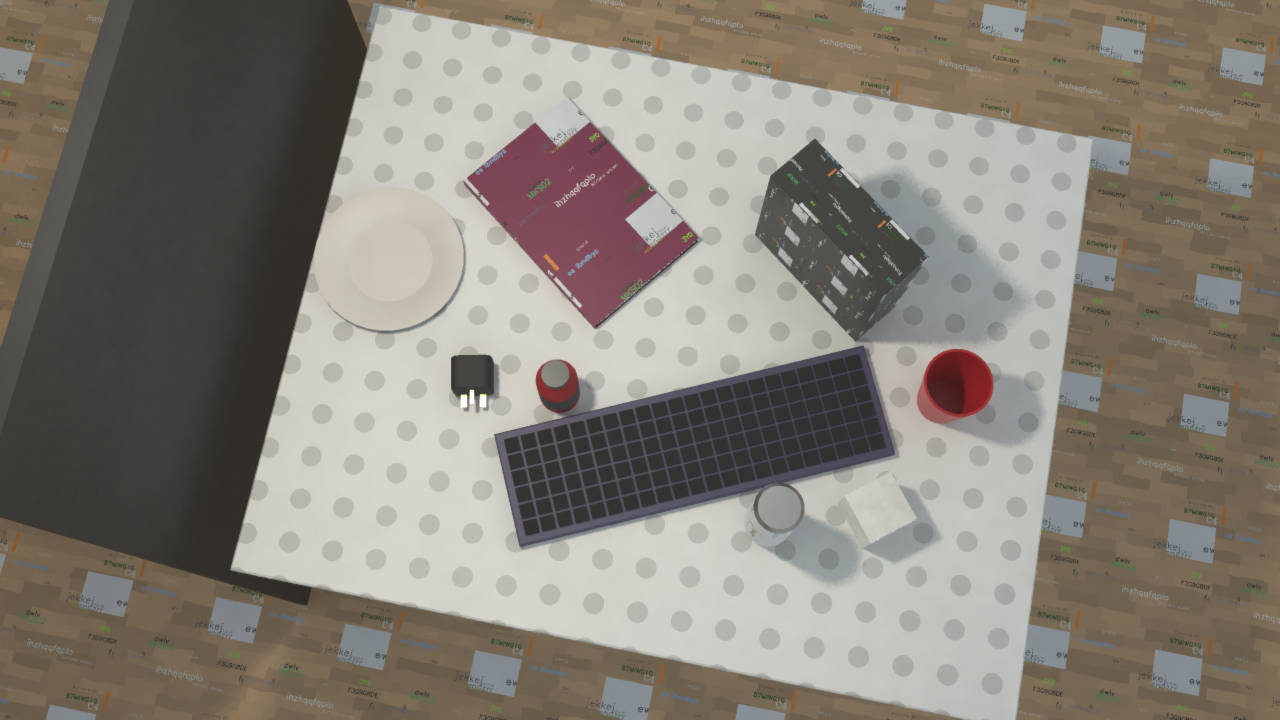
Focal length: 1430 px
Q: Give the depth of the spot at pixel (562, 268) relative to the camera. Roughly is fine. Write numbers in words.
A: One hundred sixty-five centimetres
Q: What's the depth of the bottle @ (558, 385) in this frame? Roughly is fine. Write numbers in words.
A: One hundred fifty-four centimetres
Q: Give me the depth of the box @ (837, 240). Roughly is fine. Write numbers in words.
A: One hundred forty-eight centimetres
Q: Of the spot at pixel (1236, 594) and the plate @ (388, 258), which lies nearer to the camera?
A: The plate @ (388, 258)
Q: How far back from the lens is the keyboard @ (692, 445)? Roughly is fine. Write numbers in words.
A: One hundred sixty-one centimetres
Q: Judging from the image, how far is the bottle @ (558, 385) from the plate @ (388, 258)? Roughly is fine. Write numbers in words.
A: Twenty-eight centimetres
Q: The spot at pixel (842, 310) is it farther from camera than the spot at pixel (525, 634)? (Y/N)
A: N
